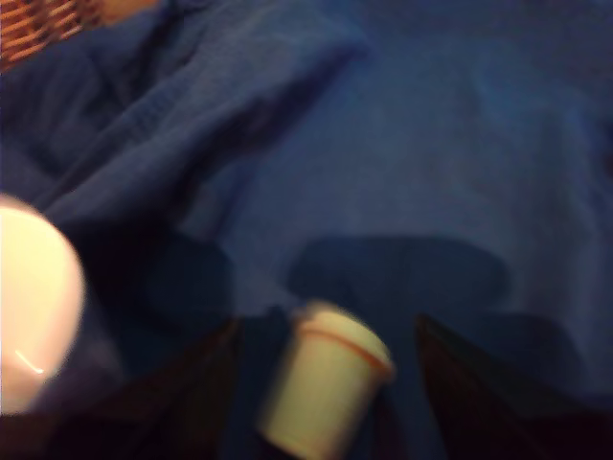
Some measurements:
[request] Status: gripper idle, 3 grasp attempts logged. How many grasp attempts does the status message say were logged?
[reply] The status message says 3 grasp attempts were logged.
[request] Which is nearer to us in this shot, the spot at x=566, y=357 or the cream coffee capsule at x=322, y=391?
[reply] The cream coffee capsule at x=322, y=391
[request] Straight-line distance, the spot at x=347, y=380 to the spot at x=217, y=110?
[reply] About 13.3 centimetres
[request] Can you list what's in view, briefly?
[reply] Blue cloth, a small cream cup-shaped object, a rounded white object, part of a woven item, dark gripper fingers
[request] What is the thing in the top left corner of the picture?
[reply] It looks like part of a woven, brown wicker basket.
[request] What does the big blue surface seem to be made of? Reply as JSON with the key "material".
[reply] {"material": "fabric"}
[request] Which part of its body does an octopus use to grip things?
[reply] An octopus grips things with the suckers on its arms.
